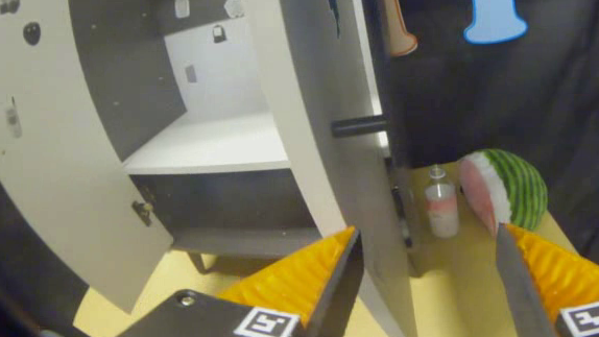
Q: How far does the camera sit from point (x=188, y=29)?
A: 1.018 m
B: 3.029 m
C: 0.590 m
D: 1.756 m
A: C: 0.590 m
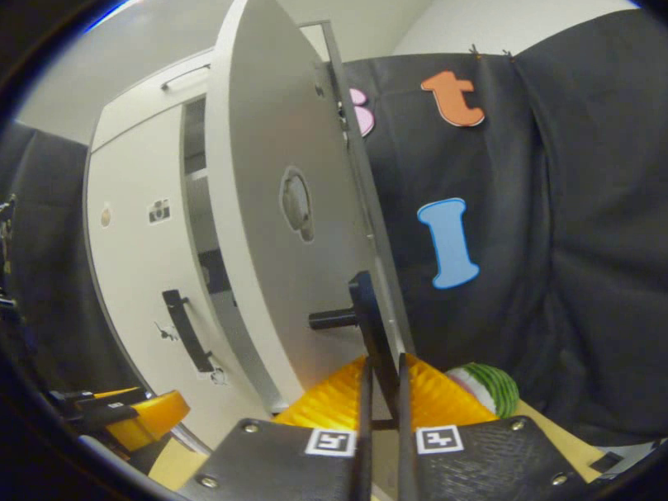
Q: How far does the camera sit from point (x=512, y=257)?
A: 0.380 m
B: 0.145 m
C: 0.234 m
D: 0.615 m
A: D: 0.615 m
